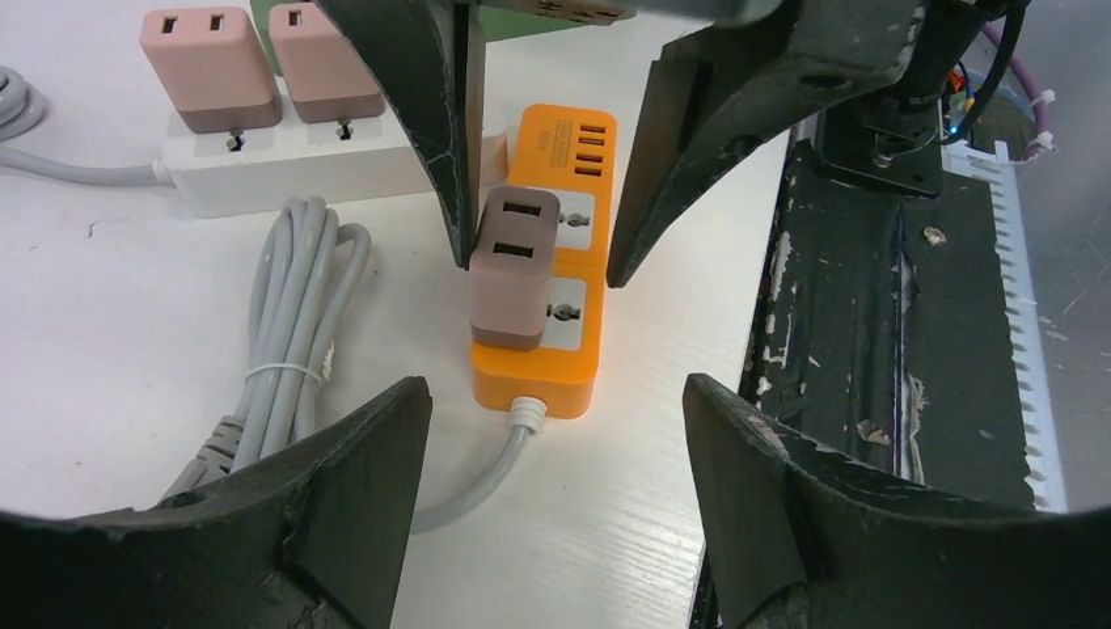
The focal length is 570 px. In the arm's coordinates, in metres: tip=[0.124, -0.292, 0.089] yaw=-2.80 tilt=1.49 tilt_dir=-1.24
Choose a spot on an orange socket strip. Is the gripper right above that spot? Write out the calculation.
Orange socket strip: pixel (565, 151)
Going straight down, the gripper lands at: (549, 487)
Offset right in the image ~ 0.006 m
Offset up in the image ~ 0.152 m
Image right, in the arm's axes = (cos(yaw), sin(yaw)) = (cos(-2.80), sin(-2.80)) = (-0.942, -0.335)
Image up, in the arm's axes = (-sin(yaw), cos(yaw)) = (0.335, -0.942)
Move = offset right * image right + offset up * image up = 0.006 * (-0.942, -0.335) + 0.152 * (0.335, -0.942) = (0.045, -0.145) m
New position = tip + move = (0.124, -0.292) + (0.045, -0.145) = (0.169, -0.437) m
Length of the move = sqrt(0.045**2 + (-0.145)**2) = 0.152 m
Lined up (within 0.02 m)? 0.152 >= 0.02, so no
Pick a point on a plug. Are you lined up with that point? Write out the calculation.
Plug: pixel (198, 42)
Going straight down, the gripper lands at: (549, 487)
Offset right in the image ~ -0.146 m
Offset up in the image ~ 0.154 m
Image right, in the arm's axes = (cos(yaw), sin(yaw)) = (cos(-2.80), sin(-2.80)) = (-0.942, -0.335)
Image up, in the arm's axes = (-sin(yaw), cos(yaw)) = (0.335, -0.942)
Move = offset right * image right + offset up * image up = -0.146 * (-0.942, -0.335) + 0.154 * (0.335, -0.942) = (0.189, -0.096) m
New position = tip + move = (0.124, -0.292) + (0.189, -0.096) = (0.313, -0.388) m
Length of the move = sqrt(0.189**2 + (-0.096)**2) = 0.212 m
Lined up (within 0.02 m)? 0.212 >= 0.02, so no
